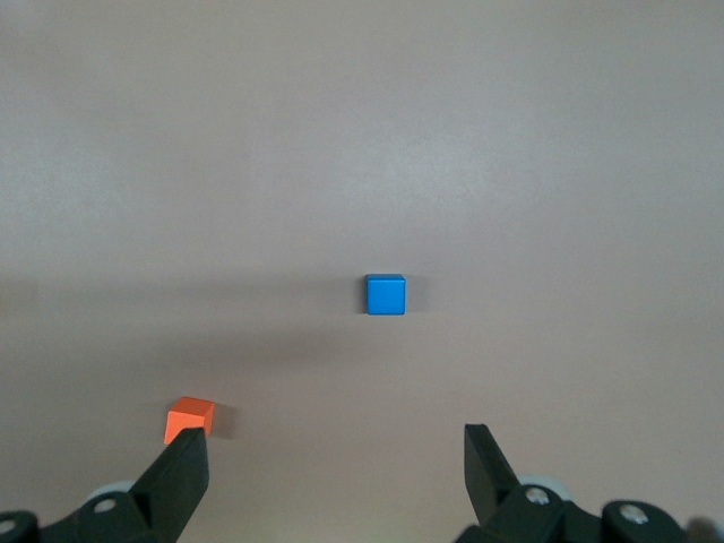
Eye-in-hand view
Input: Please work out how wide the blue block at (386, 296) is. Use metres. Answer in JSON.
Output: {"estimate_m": 0.051}
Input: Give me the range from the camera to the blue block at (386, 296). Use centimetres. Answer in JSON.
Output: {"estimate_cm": 57.8}
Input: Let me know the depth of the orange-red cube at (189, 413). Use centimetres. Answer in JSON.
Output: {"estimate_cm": 59.8}
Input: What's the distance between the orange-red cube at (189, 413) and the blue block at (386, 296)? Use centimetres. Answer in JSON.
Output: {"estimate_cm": 31.4}
